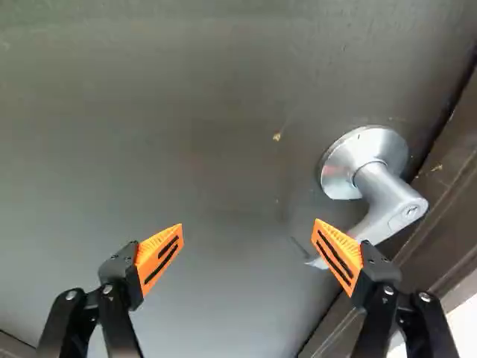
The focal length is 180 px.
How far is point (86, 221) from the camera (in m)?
0.219
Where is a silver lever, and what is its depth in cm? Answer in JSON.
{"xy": [363, 164], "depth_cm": 16.6}
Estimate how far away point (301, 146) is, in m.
0.171
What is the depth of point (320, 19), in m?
0.120
